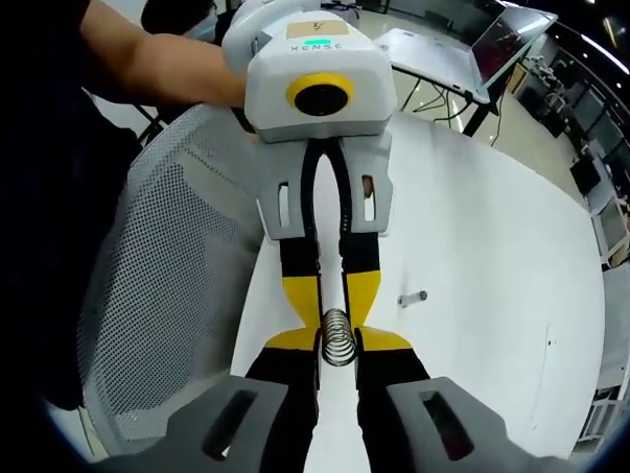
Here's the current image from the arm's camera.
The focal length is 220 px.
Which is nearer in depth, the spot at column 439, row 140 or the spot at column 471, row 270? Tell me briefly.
the spot at column 471, row 270

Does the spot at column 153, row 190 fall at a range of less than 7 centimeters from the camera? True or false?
False.

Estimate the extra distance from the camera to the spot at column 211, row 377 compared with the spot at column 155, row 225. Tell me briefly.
Something like 5.5 centimeters.

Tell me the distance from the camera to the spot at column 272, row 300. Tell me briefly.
Roughly 26.3 centimeters.

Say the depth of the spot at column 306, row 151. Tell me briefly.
Close to 12.0 centimeters.

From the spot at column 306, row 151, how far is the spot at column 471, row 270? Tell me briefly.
~31.4 centimeters

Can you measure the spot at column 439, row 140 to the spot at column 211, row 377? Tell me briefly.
60.0 centimeters or so.

